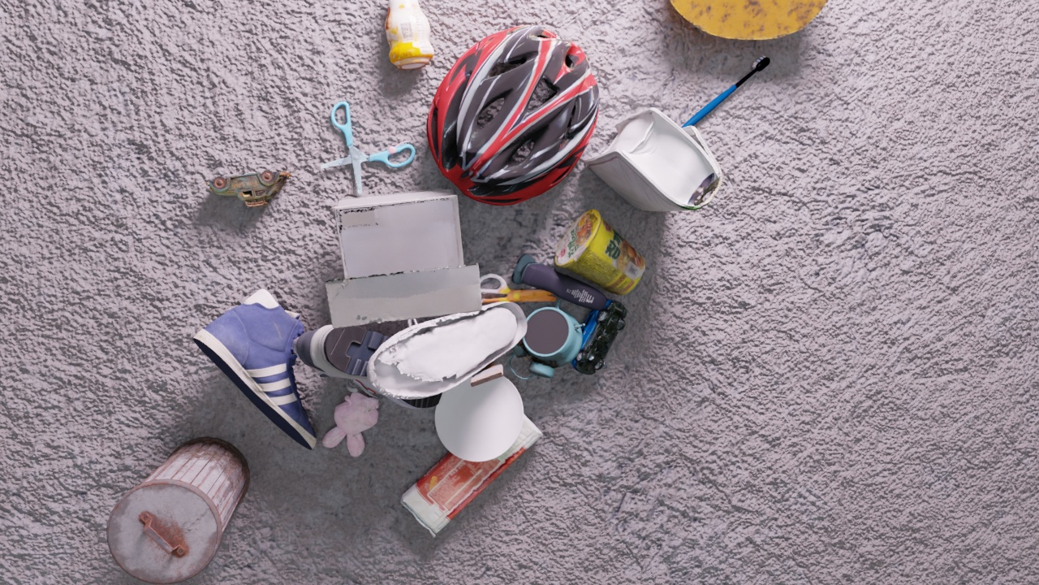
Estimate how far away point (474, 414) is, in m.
1.093
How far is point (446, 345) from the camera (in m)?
0.981
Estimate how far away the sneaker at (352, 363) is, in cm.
104.3
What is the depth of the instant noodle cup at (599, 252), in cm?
108.6
